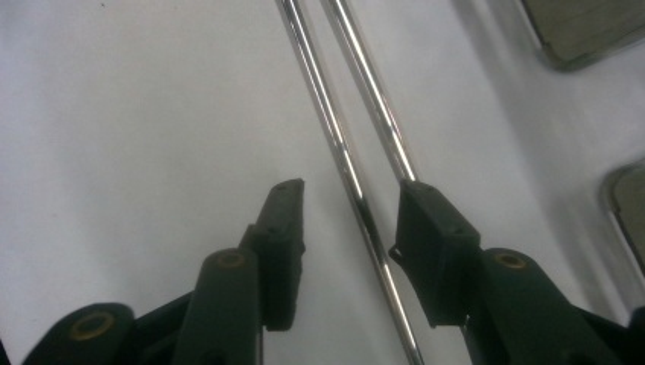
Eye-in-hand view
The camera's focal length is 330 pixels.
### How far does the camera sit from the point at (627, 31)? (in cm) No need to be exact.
roughly 10 cm

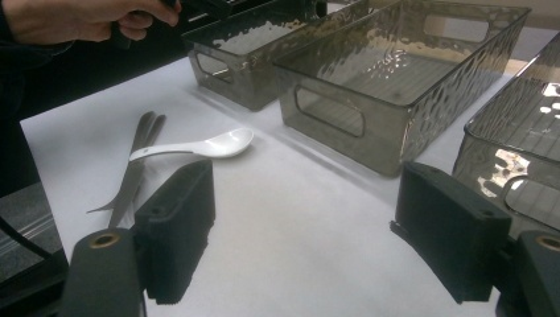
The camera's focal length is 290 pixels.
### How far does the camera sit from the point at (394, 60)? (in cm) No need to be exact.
roughly 43 cm

